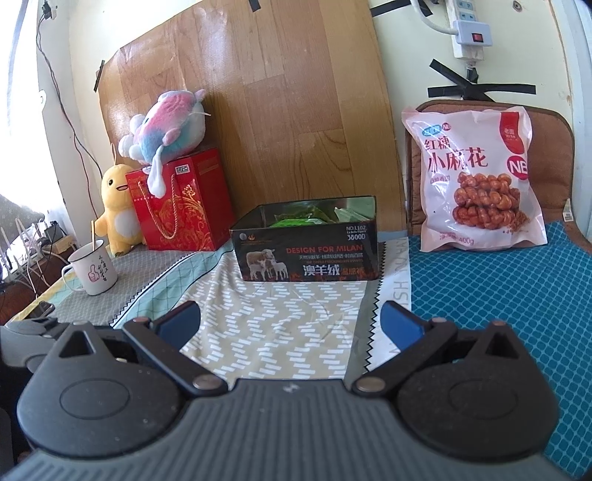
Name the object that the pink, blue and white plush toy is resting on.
The red gift box
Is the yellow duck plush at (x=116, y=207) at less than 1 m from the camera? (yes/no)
yes
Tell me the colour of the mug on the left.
The mug is white.
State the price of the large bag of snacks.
Can't tell from the photo
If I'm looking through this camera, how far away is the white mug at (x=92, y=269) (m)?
0.410 m
